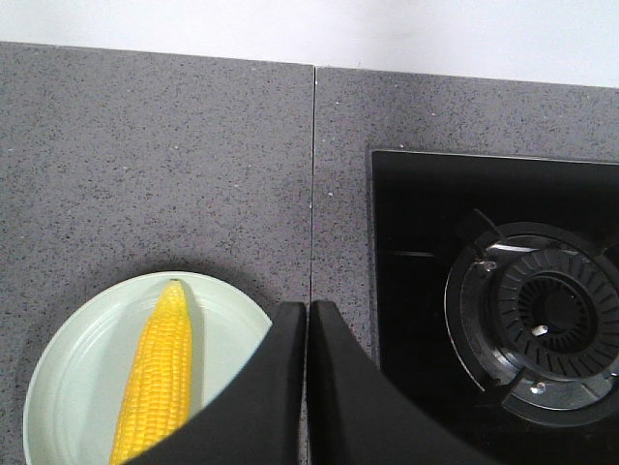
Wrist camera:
I need to know which of the spot at (161, 104) and the spot at (42, 425) is farther from the camera.
a) the spot at (161, 104)
b) the spot at (42, 425)
Answer:
a
How far does the spot at (54, 326) lie from the point of view of this shot?
a) 39.5 centimetres
b) 24.4 centimetres
c) 15.0 centimetres
Answer:
a
For this photo, is the spot at (250, 37) or the spot at (447, 375) closer to the camera?
a) the spot at (250, 37)
b) the spot at (447, 375)
Answer:
b
Estimate the distance from the camera to the gas burner at (542, 314).
a) 9.4 centimetres
b) 40.1 centimetres
c) 19.5 centimetres
Answer:
b
